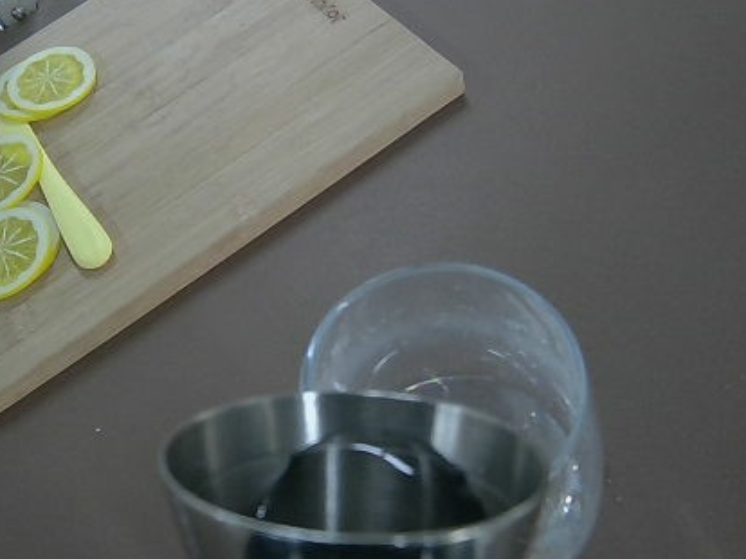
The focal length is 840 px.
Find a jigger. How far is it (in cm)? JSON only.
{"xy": [314, 547], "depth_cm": 16.6}
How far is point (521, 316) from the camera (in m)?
0.199
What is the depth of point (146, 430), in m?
0.417
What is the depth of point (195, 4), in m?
0.548
